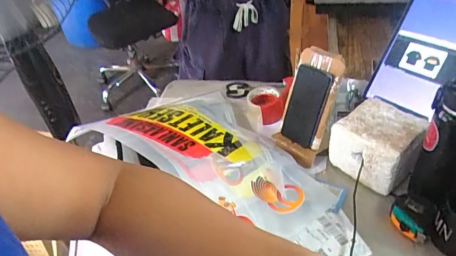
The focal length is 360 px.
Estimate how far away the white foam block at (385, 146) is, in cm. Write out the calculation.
Edges: (331, 127), (414, 164)
True size ~ 19.1 cm
Apparent size = sqrt((414 - 331)**2 + (164 - 127)**2) = 91 px
Distance from the camera = focal length * true size / apparent size = 360 * 19.1 / 91 = 75.6 cm
